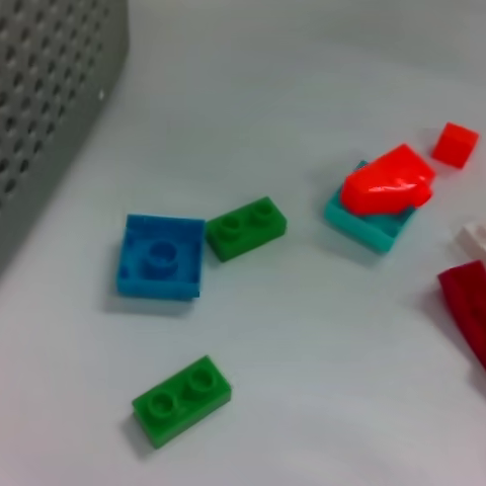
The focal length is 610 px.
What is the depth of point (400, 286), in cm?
24.7
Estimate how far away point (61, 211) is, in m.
0.260
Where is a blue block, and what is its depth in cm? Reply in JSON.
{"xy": [160, 260], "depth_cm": 23.9}
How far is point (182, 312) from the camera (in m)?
0.235
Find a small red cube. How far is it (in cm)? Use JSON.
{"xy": [458, 141], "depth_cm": 27.9}
